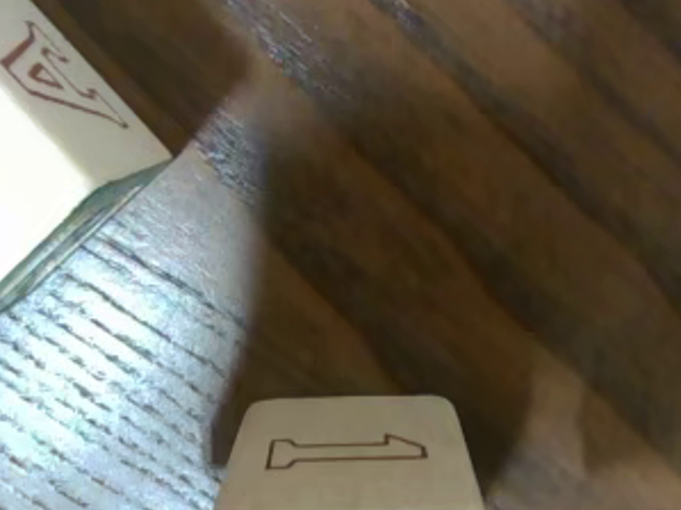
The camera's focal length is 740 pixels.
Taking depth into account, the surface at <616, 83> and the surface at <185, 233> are 2.3in apart.
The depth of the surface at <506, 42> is 3.7in.
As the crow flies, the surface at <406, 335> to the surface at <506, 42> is 1.6in.
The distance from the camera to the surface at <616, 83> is 3.7in.
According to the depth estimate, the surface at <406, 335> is 4.0in from the camera.
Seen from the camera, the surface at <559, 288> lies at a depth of 3.9in.
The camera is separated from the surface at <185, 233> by 3.9in.
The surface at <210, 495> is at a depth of 4.3in.
